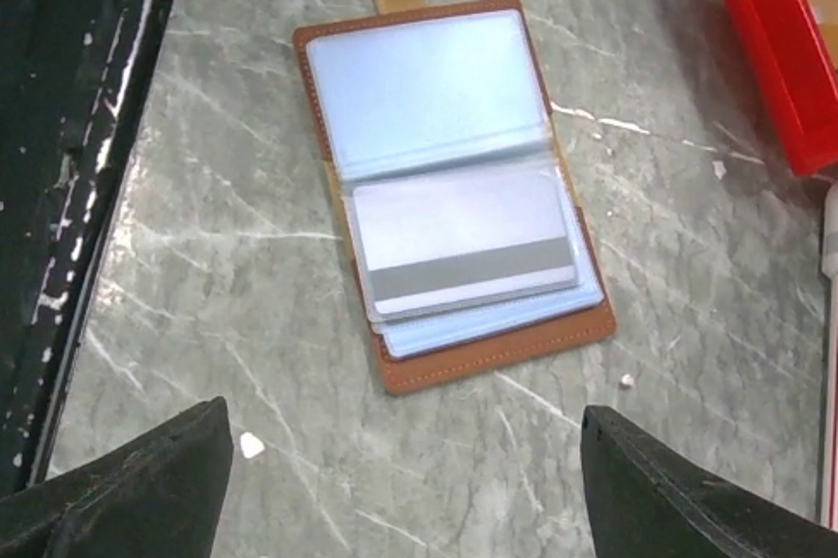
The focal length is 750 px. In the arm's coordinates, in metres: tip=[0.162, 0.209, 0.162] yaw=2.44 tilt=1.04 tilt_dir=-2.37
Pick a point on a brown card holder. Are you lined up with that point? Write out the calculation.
Brown card holder: pixel (575, 329)
Where the gripper would land if lowered vertically: (352, 438)
Error right in the picture ≈ 0.093 m
Error up in the picture ≈ 0.046 m
Picture right, in the arm's axes = (cos(yaw), sin(yaw)) = (cos(2.44), sin(2.44)) = (-0.764, 0.645)
Picture up, in the arm's axes = (-sin(yaw), cos(yaw)) = (-0.645, -0.764)
Move = error right · picture right + error up · picture up = 0.093 · (-0.764, 0.645) + 0.046 · (-0.645, -0.764) = (-0.101, 0.025) m
Target = tip + move = (0.162, 0.209) + (-0.101, 0.025) = (0.061, 0.234) m
Distance to move = √((-0.101)² + 0.025²) = 0.104 m
Lined up (within 0.02 m)? 0.104 ≥ 0.02, so no
